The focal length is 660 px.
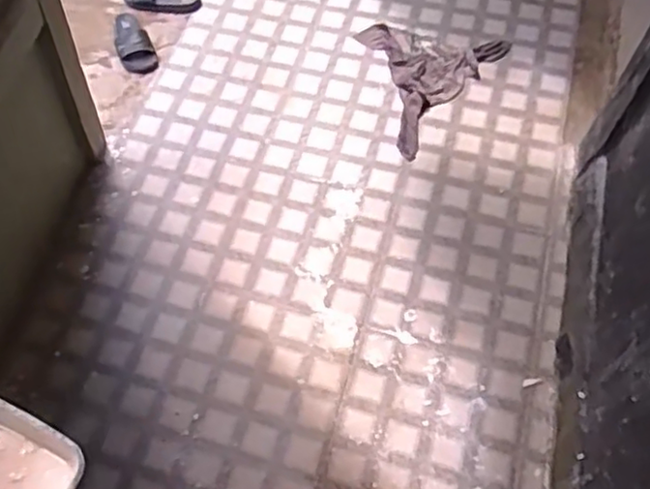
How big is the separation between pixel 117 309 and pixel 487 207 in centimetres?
95.4

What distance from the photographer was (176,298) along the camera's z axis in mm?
1531

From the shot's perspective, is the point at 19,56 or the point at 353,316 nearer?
the point at 19,56

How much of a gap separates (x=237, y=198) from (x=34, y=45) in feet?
1.980

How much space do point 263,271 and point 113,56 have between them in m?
0.796

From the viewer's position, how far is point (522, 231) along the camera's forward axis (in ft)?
5.622

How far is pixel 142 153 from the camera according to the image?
171.1cm

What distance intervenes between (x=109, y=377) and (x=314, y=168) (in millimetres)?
753

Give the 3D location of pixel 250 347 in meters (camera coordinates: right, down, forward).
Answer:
(-0.174, 0.236, 1.490)

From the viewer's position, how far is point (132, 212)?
1.637m

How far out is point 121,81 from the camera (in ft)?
5.973

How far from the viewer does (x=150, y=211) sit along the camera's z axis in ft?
5.398

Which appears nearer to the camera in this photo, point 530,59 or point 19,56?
point 19,56

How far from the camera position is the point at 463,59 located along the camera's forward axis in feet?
6.546

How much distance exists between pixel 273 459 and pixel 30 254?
28.68 inches

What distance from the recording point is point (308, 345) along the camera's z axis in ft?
4.955

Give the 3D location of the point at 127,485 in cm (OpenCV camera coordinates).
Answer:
(-40.8, 49.8, 128.3)

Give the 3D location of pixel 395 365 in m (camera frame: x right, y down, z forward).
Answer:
(0.155, 0.275, 1.502)

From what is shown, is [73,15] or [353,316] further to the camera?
[73,15]

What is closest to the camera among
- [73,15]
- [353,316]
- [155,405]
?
[155,405]

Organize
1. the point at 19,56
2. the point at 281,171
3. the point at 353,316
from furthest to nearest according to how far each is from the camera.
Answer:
the point at 281,171, the point at 353,316, the point at 19,56

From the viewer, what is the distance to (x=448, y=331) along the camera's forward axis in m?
1.558

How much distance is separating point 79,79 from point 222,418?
33.14 inches
